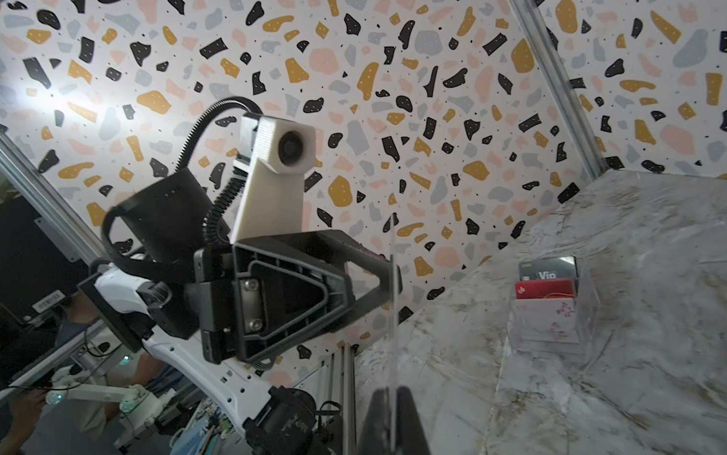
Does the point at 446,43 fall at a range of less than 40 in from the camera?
yes
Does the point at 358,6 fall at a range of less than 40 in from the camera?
yes
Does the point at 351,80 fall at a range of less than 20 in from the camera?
no
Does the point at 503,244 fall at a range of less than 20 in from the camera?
no
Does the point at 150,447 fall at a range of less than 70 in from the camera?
yes
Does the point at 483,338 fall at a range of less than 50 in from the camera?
yes
